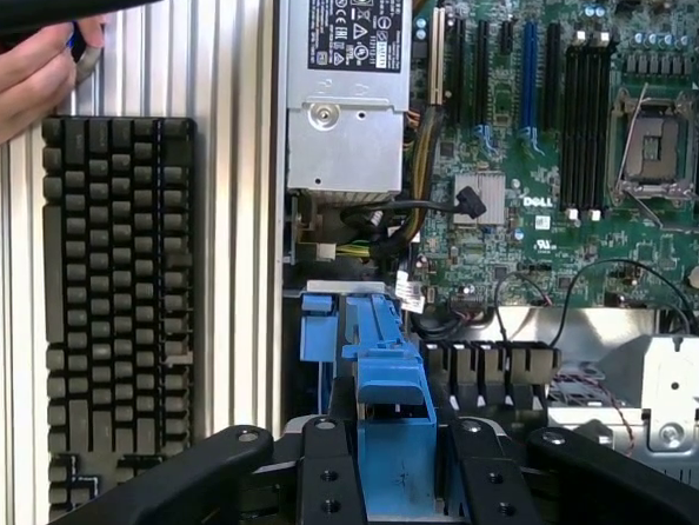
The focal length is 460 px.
Prompt: I want to know how far pixel [450, 177] is from the camera. Use millimetres. Just the number.
Response: 403

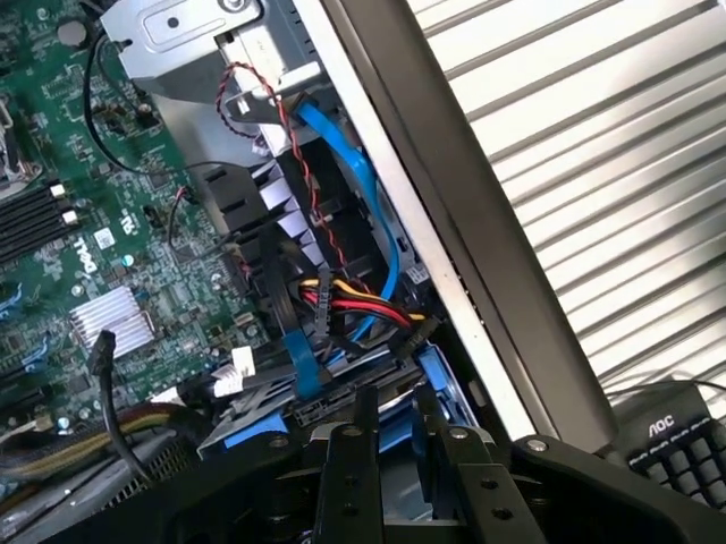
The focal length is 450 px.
Prompt: I want to know how far pixel [47, 501] is from the camera. Use millimetres. Just the number.
Response: 245

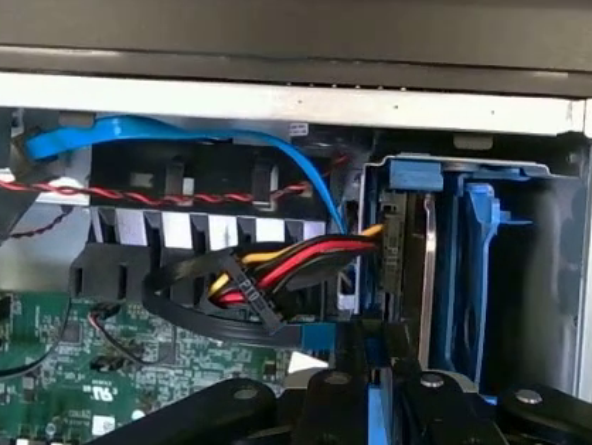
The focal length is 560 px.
Prompt: I want to know how far pixel [578, 152] is from the camera. Use millimetres. Just the number.
Response: 168

